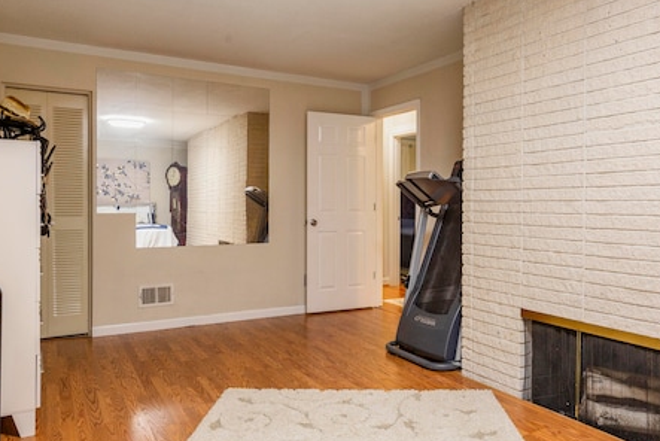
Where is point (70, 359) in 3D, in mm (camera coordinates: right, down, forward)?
(-1858, 999, 3939)

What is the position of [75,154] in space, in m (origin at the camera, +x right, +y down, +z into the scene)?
(-2.15, -0.57, 4.59)

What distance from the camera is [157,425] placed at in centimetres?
275

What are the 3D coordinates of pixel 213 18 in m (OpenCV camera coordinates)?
(-0.83, -1.45, 3.78)

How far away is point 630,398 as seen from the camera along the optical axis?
253cm

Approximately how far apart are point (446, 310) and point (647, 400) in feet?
4.69

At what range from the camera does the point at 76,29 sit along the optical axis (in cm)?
406

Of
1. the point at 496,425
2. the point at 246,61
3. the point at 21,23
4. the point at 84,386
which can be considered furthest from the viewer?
the point at 246,61

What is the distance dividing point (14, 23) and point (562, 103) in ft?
12.7

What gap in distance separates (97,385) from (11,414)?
76 centimetres

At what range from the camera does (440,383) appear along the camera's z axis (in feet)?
10.8

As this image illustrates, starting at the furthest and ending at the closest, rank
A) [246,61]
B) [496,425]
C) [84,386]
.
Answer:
1. [246,61]
2. [84,386]
3. [496,425]

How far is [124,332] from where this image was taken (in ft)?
15.4

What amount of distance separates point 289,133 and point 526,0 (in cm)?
290

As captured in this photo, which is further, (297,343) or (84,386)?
(297,343)

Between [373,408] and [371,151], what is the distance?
3.40 metres

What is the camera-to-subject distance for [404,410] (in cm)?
284

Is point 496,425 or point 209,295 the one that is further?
point 209,295

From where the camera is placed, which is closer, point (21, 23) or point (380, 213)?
point (21, 23)

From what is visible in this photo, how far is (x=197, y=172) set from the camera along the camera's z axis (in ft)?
15.9

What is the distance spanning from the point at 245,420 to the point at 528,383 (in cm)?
165

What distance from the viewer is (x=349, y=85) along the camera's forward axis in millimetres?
5755

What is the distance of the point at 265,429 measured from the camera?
103 inches
